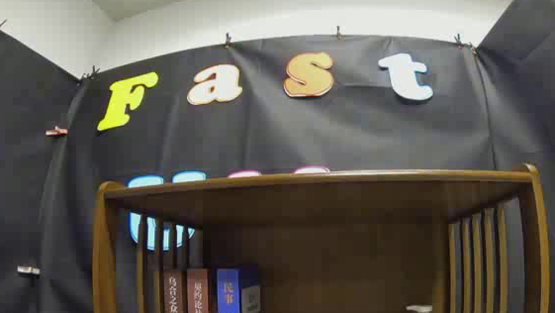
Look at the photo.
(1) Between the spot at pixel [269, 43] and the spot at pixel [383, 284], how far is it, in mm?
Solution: 1230
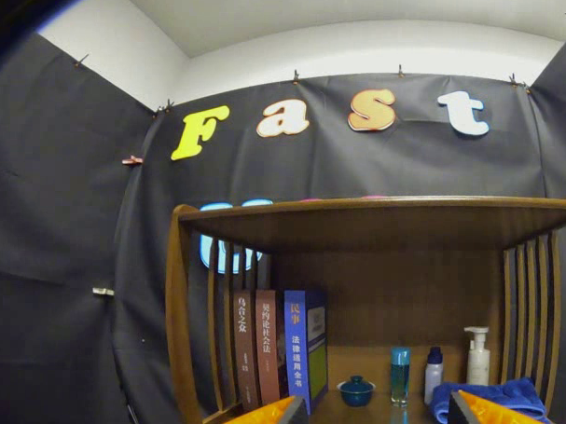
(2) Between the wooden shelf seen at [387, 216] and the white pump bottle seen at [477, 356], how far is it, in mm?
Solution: 366
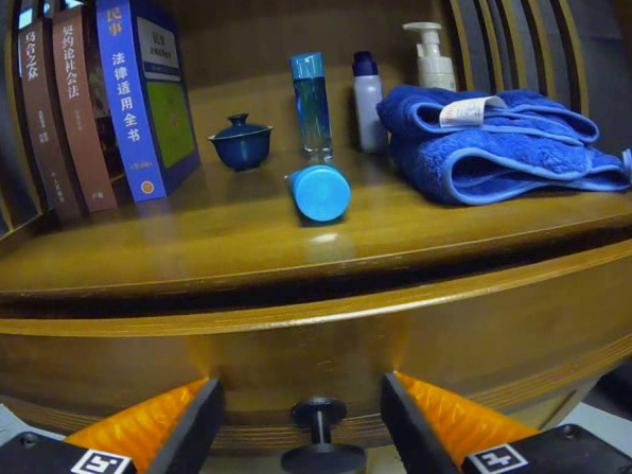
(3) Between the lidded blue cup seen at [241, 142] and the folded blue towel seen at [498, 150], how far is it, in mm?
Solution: 261
